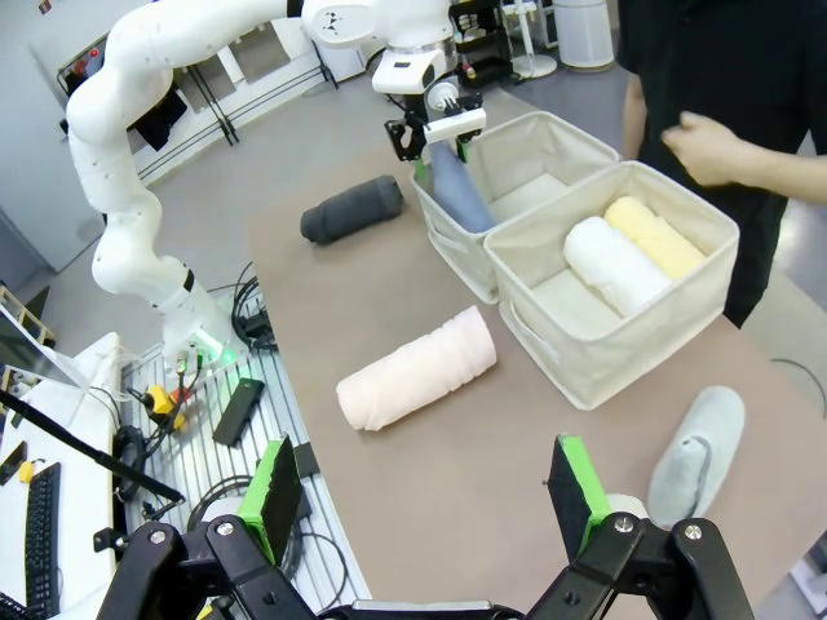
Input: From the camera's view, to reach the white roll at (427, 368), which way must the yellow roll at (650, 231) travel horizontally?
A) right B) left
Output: B) left
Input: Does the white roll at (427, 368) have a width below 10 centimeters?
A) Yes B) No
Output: A) Yes
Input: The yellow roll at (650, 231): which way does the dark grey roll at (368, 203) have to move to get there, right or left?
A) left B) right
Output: B) right
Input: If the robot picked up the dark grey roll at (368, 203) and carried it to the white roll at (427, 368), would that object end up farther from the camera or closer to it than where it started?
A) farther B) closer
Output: B) closer
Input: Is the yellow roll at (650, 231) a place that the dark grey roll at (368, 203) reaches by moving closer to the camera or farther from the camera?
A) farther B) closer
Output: B) closer
